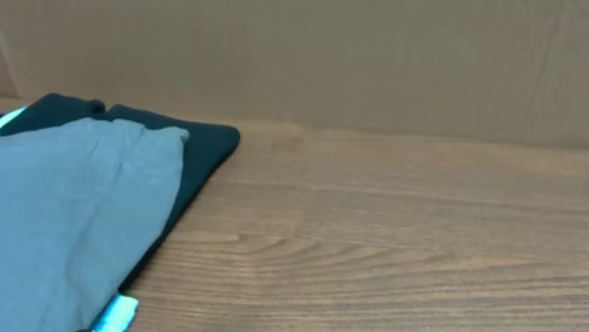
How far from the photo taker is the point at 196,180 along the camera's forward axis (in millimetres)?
445

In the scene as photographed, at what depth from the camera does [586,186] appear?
50.3 cm

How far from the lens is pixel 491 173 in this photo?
20.61 inches

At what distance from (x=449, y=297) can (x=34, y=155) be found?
353 mm

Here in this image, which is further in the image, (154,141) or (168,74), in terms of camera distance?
(168,74)

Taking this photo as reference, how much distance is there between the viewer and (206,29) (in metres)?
0.577

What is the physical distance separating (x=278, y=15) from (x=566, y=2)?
32.8 centimetres

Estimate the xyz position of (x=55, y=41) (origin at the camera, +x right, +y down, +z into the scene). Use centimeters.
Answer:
(-28.9, -15.1, 60.7)

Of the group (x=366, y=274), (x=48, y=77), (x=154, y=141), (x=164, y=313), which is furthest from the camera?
(x=48, y=77)

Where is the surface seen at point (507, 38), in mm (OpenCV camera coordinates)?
(251, -150, 540)

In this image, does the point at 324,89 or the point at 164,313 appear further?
the point at 324,89

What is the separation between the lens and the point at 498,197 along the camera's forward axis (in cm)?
47.5

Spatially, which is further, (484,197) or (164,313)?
(484,197)

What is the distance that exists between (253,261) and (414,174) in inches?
8.89

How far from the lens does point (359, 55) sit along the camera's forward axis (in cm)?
57.1

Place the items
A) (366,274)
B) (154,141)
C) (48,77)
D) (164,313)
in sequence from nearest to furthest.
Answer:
1. (164,313)
2. (366,274)
3. (154,141)
4. (48,77)

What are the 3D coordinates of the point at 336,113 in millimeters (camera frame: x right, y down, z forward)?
(56, -67, 612)

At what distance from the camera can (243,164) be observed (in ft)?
1.705

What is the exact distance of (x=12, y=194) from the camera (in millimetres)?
348

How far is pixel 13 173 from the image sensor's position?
1.235 feet

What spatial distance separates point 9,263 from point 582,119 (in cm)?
62.5

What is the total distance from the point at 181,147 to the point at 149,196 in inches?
3.09

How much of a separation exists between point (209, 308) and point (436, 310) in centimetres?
16.2
